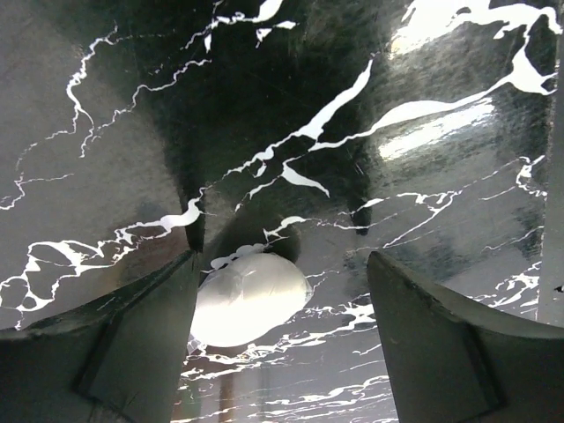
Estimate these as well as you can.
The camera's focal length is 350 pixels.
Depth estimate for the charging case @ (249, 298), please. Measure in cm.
13.9 cm, roughly.
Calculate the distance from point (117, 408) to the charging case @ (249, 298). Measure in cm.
Estimated: 6.6 cm.
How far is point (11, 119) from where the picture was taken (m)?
The camera is 0.100 m from point (11, 119).
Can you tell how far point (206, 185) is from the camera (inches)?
Roughly 4.9 in from the viewpoint.
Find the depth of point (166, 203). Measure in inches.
I'd estimate 5.1 in.
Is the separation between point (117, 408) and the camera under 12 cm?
yes
